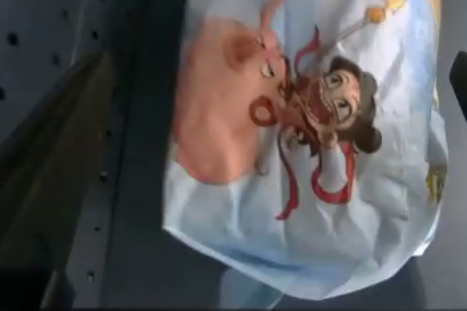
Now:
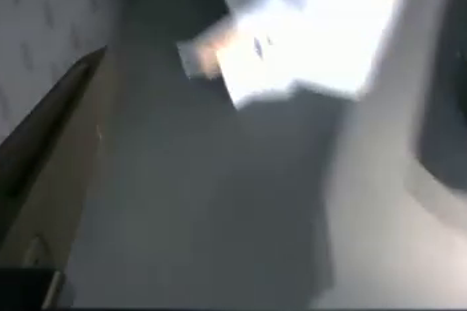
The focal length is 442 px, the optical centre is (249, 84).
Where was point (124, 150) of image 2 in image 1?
out of view
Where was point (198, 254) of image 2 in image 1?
out of view
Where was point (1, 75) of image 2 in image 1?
out of view
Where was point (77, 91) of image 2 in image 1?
on the gripper
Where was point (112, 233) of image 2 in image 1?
out of view
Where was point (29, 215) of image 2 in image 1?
on the gripper
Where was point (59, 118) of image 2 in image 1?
on the gripper
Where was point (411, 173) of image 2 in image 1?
out of view
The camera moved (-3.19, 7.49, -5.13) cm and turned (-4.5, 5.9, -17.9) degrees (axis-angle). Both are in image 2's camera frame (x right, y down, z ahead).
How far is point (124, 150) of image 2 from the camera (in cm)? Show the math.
Match in image 1: out of view, so can't triangulate
Estimated depth ≈ 26.3 cm
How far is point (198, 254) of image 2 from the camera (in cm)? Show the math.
Match in image 1: out of view, so can't triangulate
Estimated depth ≈ 23.6 cm
